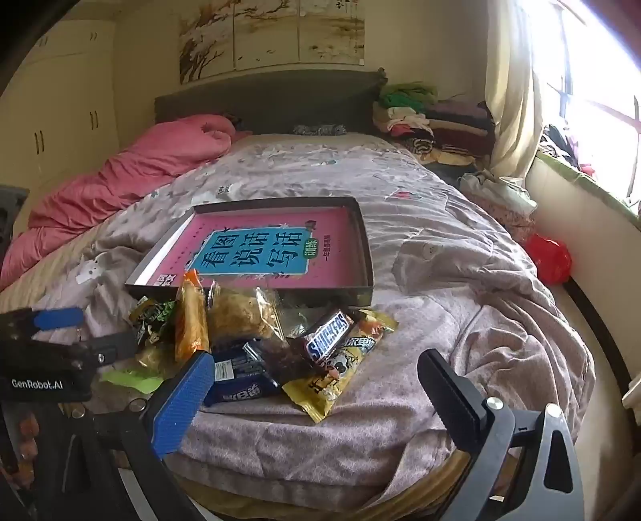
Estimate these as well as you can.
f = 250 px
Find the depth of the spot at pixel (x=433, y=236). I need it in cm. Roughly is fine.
35 centimeters
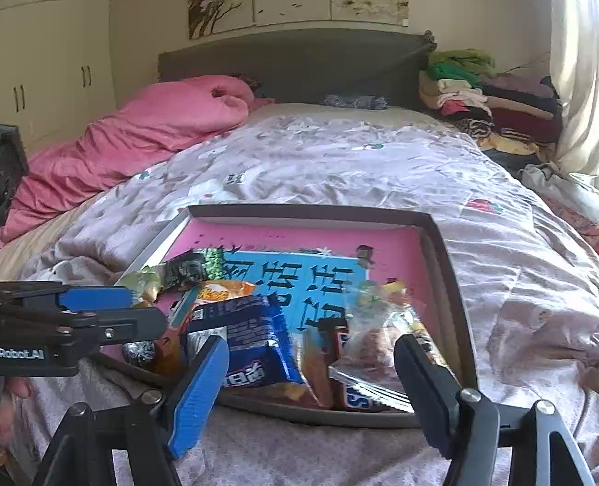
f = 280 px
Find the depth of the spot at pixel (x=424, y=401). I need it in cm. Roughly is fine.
7 centimeters
